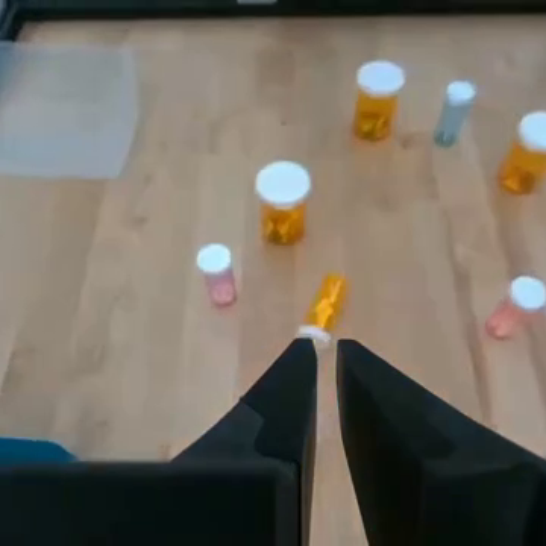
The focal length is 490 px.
<question>Which of the small pale bottle at (458, 96) or the small pink bottle at (527, 298) survives longer if the picture is cropped downward from its top?</question>
<answer>The small pink bottle.</answer>
<question>To avoid crossing, the arm entering from the image's left edge should take which object, the small pink bottle at (527, 298) or the white cap at (378, 75)?</question>
<answer>The white cap.</answer>
<question>If the robot clears objects from left to right in the image, which does it pick first, the white cap at (378, 75) or the small pink bottle at (527, 298)?</question>
<answer>The white cap.</answer>
